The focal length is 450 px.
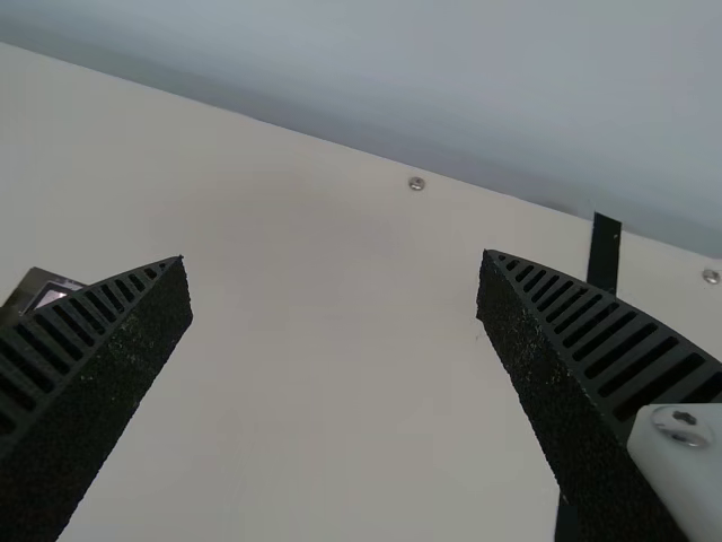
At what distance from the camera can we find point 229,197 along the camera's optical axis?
14.50 inches

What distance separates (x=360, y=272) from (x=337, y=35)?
0.20 metres

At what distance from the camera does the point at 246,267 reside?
1.117 feet

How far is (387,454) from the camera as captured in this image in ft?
0.94

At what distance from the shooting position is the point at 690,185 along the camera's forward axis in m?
0.37

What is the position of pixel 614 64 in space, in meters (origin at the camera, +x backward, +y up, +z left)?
(-0.316, 0.148, -0.182)

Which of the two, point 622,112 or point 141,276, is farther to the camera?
point 622,112

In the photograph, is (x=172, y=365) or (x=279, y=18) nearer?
(x=172, y=365)

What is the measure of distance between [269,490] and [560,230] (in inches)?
11.86

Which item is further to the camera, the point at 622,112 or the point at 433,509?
the point at 622,112

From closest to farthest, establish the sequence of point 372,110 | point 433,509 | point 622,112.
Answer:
point 433,509 < point 622,112 < point 372,110

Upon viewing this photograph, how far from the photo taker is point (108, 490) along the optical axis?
268 millimetres

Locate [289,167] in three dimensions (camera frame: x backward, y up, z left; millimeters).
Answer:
(-386, 89, 63)

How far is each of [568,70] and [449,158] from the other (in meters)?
0.13

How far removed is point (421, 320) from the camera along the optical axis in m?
0.33

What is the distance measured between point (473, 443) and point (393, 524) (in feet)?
0.24

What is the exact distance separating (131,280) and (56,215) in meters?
0.31

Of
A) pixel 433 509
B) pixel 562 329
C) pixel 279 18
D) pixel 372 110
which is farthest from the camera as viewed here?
pixel 372 110

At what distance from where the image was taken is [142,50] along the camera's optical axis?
43.9cm

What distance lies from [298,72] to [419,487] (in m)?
0.36

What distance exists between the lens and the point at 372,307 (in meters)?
0.33

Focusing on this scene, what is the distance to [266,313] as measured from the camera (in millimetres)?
325

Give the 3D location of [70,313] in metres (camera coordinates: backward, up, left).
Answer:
(-0.089, -0.009, 0.059)
